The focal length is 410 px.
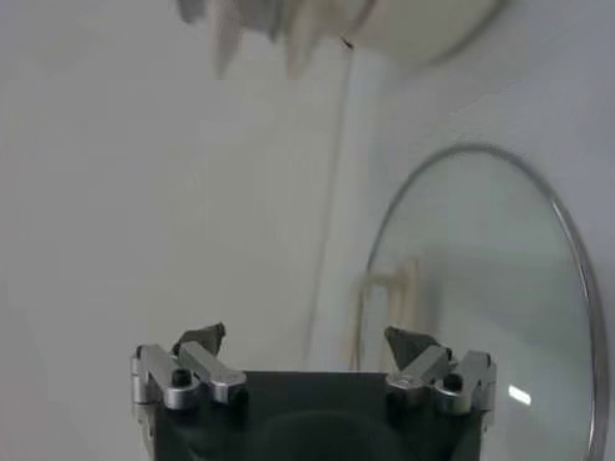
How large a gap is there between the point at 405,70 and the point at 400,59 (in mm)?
86

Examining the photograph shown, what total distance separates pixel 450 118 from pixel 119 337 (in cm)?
55.5

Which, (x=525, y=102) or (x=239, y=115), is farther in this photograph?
(x=239, y=115)

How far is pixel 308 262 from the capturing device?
66.4 centimetres

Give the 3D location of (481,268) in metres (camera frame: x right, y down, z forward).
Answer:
(0.118, 0.026, 0.284)

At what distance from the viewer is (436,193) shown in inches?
13.63

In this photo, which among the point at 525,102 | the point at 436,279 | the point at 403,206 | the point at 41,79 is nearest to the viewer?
the point at 525,102

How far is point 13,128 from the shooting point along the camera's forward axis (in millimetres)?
568

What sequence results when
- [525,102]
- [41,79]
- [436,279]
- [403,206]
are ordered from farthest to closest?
[41,79] → [403,206] → [436,279] → [525,102]

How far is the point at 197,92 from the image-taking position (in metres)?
0.61

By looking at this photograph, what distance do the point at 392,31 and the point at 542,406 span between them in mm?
259

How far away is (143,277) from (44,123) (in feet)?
0.87

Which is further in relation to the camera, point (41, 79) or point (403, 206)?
point (41, 79)

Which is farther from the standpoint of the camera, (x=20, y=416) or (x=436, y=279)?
(x=20, y=416)

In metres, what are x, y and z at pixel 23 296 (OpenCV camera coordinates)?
(-0.422, 0.097, 0.589)

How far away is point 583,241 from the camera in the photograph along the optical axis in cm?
21.3

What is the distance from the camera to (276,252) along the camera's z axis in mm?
654

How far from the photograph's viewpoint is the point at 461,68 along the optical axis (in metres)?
0.32

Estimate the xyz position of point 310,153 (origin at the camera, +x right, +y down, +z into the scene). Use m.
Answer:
(0.003, -0.121, 0.652)

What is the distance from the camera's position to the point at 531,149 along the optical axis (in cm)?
25.0

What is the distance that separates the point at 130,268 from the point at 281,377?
0.51 metres

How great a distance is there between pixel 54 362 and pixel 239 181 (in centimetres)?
39.4

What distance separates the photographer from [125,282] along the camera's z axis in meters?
0.61
